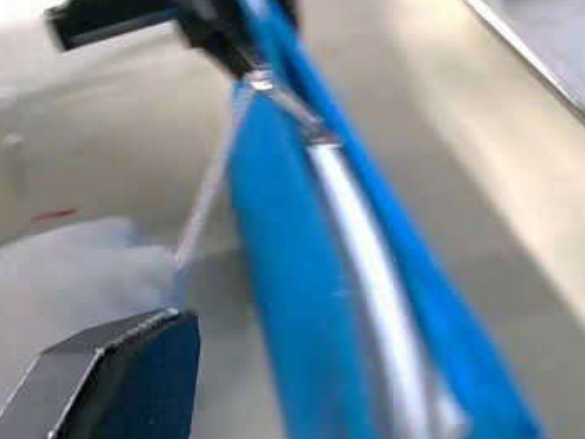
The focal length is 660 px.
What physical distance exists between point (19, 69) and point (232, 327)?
213 millimetres

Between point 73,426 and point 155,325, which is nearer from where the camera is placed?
point 73,426

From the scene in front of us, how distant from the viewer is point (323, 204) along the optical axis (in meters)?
0.12

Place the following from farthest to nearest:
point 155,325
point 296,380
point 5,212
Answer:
point 5,212
point 296,380
point 155,325

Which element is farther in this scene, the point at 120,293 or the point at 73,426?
the point at 120,293

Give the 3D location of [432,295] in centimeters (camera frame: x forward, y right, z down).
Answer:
(10.2, 2.2, 1.2)

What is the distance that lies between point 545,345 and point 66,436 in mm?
149

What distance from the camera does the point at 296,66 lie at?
0.501ft

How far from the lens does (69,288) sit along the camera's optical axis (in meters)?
0.18

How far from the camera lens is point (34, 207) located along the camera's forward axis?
0.874 feet

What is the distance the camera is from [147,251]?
0.18 metres

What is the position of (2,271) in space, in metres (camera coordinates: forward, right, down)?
(0.182, -0.078, 0.014)

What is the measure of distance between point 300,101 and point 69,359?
87 mm

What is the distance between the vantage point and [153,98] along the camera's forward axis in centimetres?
30.7

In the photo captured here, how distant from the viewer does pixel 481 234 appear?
8.32 inches

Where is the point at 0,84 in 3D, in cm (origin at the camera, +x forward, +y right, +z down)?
(33.7, -14.1, -6.4)

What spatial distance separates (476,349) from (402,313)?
0.048 ft

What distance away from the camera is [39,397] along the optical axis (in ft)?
0.22

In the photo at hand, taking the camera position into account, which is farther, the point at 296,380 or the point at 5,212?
the point at 5,212

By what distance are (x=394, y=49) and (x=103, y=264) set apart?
176 millimetres

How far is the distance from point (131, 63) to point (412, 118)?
0.15 metres

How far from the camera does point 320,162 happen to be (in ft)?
0.43

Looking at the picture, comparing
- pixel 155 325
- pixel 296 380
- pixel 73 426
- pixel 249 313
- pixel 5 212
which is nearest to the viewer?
pixel 73 426
